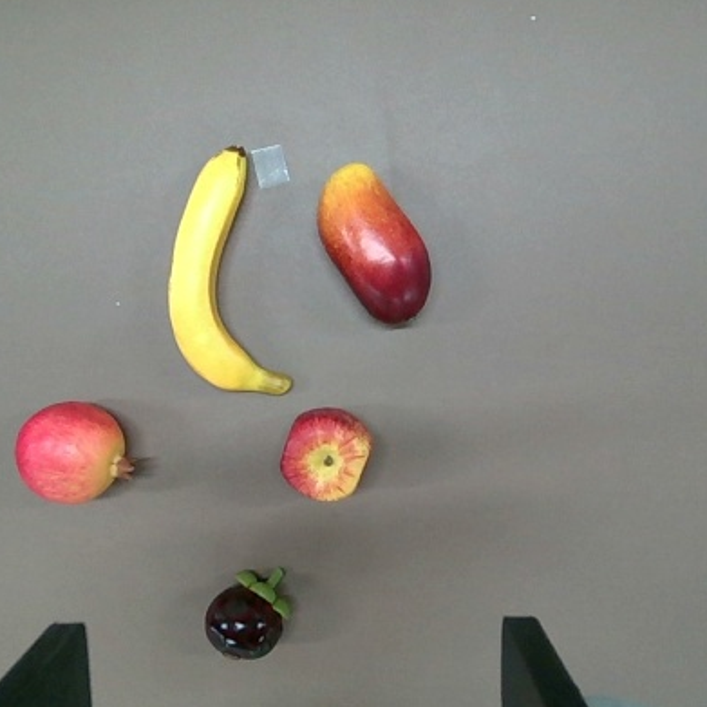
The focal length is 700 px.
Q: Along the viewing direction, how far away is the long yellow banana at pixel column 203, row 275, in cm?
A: Roughly 52 cm.
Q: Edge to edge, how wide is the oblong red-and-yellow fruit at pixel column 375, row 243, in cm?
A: Roughly 6 cm.
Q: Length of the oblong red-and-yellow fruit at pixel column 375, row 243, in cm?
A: Roughly 12 cm.
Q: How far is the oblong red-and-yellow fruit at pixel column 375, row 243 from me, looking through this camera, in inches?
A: Roughly 20 in.
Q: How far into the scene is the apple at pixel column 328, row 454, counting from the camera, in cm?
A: Roughly 51 cm.
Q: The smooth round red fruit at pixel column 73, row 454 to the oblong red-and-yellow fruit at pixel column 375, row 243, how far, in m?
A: Roughly 0.27 m.
